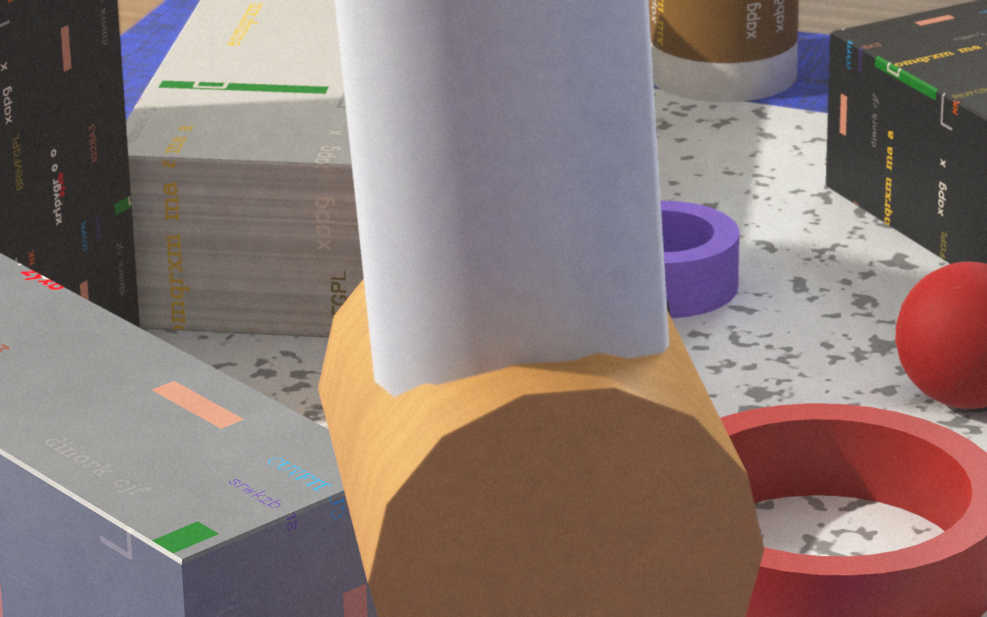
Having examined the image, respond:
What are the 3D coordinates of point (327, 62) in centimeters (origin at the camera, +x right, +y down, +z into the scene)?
(-5.4, -7.9, 107.2)

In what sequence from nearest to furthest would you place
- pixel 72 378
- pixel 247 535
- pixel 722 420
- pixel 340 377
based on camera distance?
pixel 340 377
pixel 247 535
pixel 72 378
pixel 722 420

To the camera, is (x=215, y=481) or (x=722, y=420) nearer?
(x=215, y=481)

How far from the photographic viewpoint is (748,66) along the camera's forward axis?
1187 mm

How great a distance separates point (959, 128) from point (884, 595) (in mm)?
241

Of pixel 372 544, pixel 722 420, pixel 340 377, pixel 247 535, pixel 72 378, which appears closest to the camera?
pixel 372 544

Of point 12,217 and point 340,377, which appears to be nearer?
point 340,377

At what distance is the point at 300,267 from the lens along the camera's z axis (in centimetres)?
101.3

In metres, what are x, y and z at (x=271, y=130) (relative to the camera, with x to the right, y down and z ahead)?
(-0.068, -0.055, 1.021)

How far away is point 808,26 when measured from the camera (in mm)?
1621

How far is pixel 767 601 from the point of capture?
0.848 meters

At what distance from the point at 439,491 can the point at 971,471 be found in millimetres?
388

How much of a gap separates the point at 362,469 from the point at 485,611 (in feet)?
0.105

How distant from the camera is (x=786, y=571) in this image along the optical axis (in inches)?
33.16

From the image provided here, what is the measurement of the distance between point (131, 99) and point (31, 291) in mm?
341

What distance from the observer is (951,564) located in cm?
84.9

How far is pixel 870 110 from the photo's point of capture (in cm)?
108.6

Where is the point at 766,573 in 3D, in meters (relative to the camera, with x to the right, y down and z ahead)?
(0.070, 0.067, 0.845)

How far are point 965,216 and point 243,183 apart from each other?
0.230 meters

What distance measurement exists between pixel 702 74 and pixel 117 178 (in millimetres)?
275

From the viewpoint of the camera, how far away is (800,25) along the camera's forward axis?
162.2 centimetres

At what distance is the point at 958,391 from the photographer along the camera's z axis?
95.6 cm
